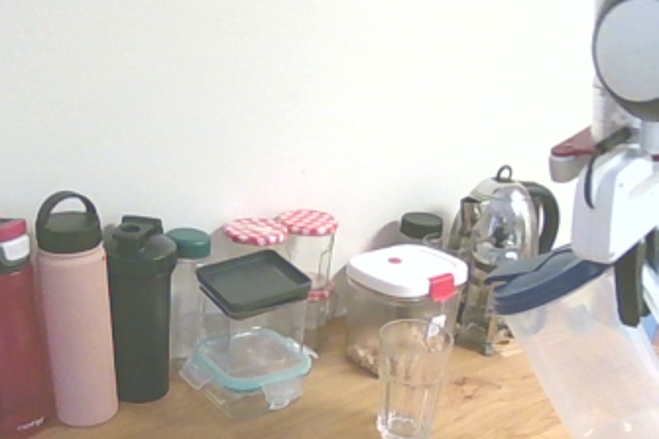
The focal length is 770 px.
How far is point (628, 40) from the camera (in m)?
0.474
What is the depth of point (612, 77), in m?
0.494
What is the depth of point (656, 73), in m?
0.469
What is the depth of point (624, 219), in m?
0.608
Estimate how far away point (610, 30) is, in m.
0.484
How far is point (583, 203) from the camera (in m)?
0.604
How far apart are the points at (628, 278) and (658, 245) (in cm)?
3.9
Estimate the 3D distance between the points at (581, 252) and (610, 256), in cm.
2.3
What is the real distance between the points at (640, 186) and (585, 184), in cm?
6.3
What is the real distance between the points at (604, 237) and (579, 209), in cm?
3.0
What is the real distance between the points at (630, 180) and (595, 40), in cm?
13.7
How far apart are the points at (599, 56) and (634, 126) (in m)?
0.125
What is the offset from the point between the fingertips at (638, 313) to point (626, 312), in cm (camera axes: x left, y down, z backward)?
1.3, -0.2, 0.6
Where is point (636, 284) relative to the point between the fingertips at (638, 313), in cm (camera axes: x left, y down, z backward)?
1.6, -2.6, 3.2
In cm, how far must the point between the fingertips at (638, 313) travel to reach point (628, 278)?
4.9
